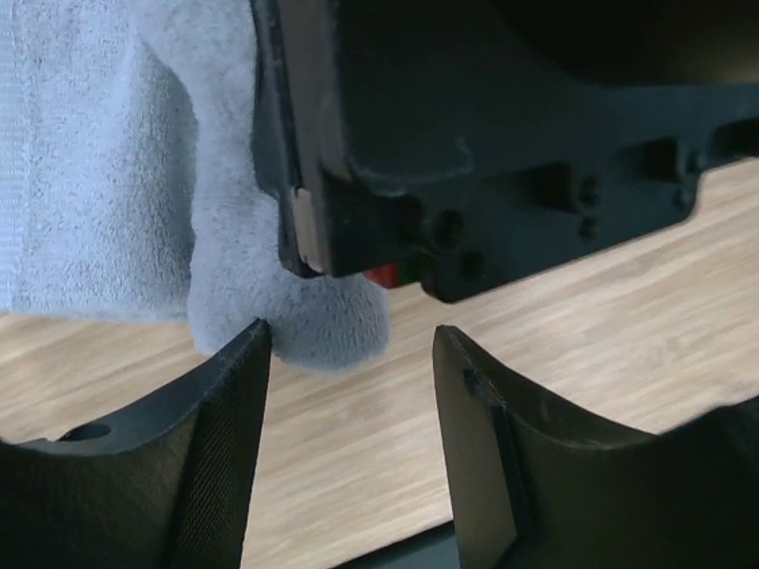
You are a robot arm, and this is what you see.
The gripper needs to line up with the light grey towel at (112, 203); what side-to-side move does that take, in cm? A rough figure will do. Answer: left 7
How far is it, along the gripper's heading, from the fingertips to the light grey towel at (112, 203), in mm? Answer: 34
